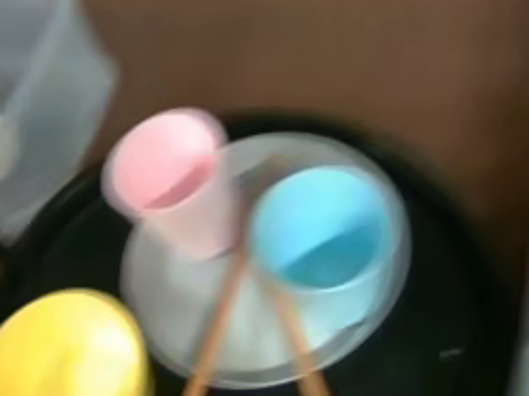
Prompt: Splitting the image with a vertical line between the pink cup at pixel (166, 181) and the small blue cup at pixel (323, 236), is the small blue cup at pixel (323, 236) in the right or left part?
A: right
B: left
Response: A

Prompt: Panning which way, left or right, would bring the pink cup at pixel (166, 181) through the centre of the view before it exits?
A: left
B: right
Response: A

